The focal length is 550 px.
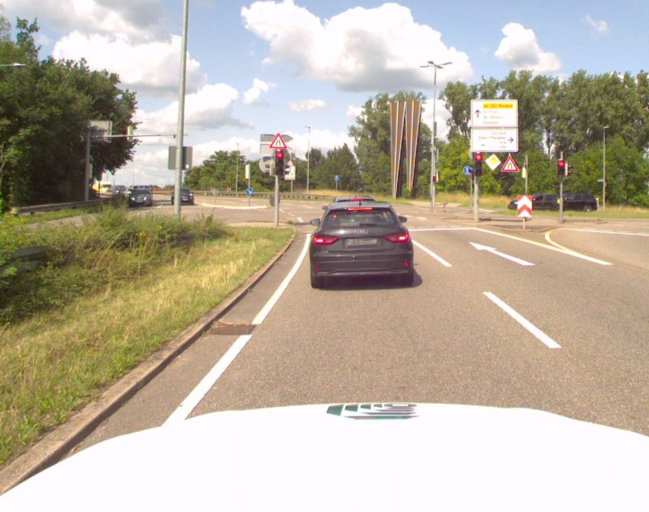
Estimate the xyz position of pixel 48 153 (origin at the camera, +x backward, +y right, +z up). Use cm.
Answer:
(-3684, -1779, 670)

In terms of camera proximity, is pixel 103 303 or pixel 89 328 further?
pixel 103 303

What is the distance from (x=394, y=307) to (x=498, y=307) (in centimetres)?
138

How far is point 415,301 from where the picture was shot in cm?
795

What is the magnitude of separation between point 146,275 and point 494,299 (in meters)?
5.21

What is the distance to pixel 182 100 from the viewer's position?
549 inches

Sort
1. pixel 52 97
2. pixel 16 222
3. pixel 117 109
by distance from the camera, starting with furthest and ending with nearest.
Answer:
pixel 117 109
pixel 52 97
pixel 16 222

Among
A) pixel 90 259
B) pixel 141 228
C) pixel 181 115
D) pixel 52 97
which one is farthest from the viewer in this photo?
pixel 52 97

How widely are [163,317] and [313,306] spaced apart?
6.81 feet

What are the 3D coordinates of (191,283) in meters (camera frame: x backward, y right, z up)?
(-8.70, -2.00, -0.37)

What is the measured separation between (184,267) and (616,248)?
11.1m

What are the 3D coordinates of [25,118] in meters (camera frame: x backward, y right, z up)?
(-34.41, -18.09, 8.40)

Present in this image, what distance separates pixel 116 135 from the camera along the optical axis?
136 ft

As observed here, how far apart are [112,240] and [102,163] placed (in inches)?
2289

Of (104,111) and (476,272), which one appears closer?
(476,272)

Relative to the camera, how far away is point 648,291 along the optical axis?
831 centimetres

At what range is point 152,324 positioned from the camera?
20.3ft

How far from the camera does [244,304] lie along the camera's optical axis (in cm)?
816

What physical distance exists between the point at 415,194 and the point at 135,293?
60787 millimetres

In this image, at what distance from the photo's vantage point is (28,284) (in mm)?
6730

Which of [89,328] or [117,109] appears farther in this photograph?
[117,109]

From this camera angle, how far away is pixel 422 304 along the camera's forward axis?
7.57 metres

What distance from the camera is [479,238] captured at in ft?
57.8
